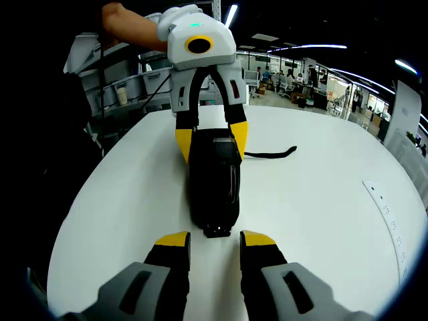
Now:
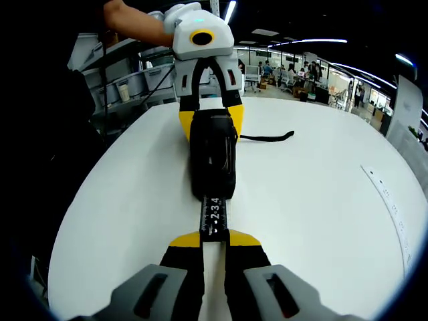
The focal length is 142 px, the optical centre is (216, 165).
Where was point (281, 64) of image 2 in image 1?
[280, 69]
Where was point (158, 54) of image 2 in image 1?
[158, 57]
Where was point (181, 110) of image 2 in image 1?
[178, 127]
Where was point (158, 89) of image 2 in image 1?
[157, 93]
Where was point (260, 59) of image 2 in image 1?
[259, 64]
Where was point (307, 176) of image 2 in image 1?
[310, 196]
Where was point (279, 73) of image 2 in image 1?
[277, 79]
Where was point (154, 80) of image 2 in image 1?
[153, 84]
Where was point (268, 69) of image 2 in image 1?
[267, 75]
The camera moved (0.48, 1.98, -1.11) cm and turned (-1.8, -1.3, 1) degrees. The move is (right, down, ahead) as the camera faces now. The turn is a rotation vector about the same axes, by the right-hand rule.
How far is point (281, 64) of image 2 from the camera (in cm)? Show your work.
Match in image 1: (280, 69)
Lens distortion: too large to triangulate
Depth by eye ~ 438.5 cm
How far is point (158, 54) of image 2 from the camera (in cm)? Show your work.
Match in image 1: (158, 57)
Lens distortion: too large to triangulate
Depth by eye ~ 159.2 cm
